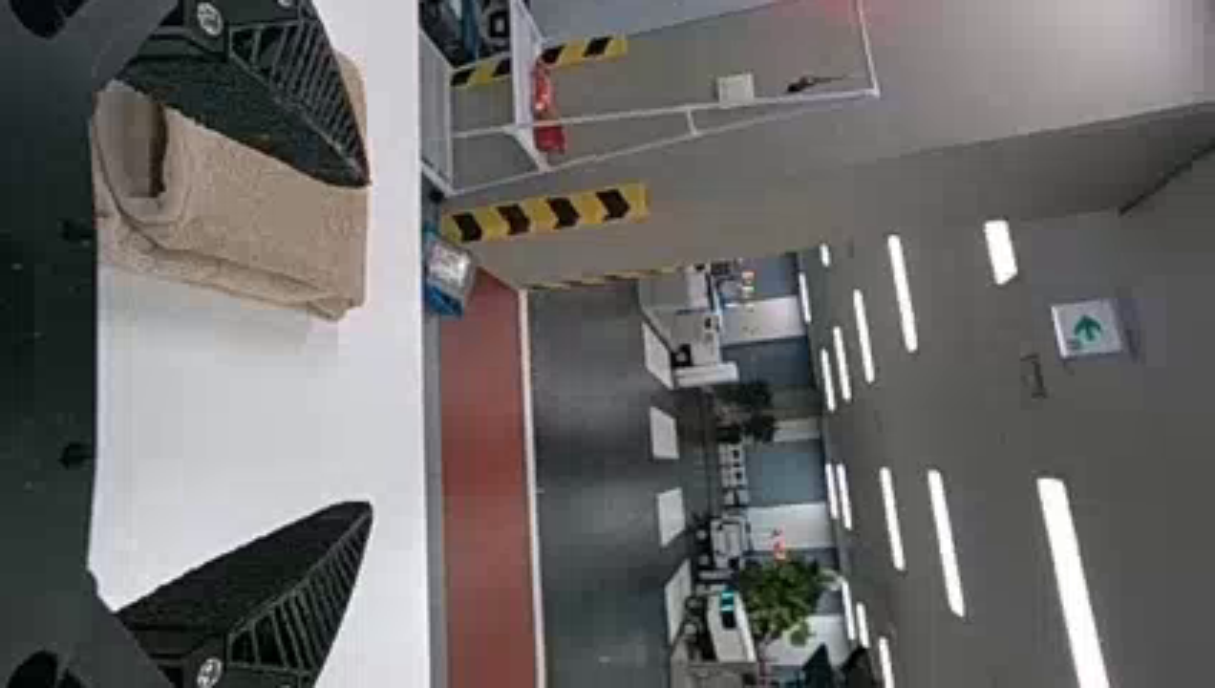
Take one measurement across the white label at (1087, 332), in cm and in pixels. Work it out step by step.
Actual size ≈ 22.1 cm
Edge pixels: (1084, 301), (1090, 352)
Size in the image = √((1090 − 1084)² + (352 − 301)²) = 51 px
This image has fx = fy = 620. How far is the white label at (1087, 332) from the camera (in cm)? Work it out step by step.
Distance from the camera = focal length × actual size ÷ size in the image = 620 × 22.1 ÷ 51 = 268.7 cm
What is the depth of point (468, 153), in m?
2.369
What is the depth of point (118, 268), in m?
0.286
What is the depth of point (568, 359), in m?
4.069
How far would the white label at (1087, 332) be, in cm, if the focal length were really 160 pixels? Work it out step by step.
Distance from the camera = focal length × actual size ÷ size in the image = 160 × 22.1 ÷ 51 = 69.3 cm
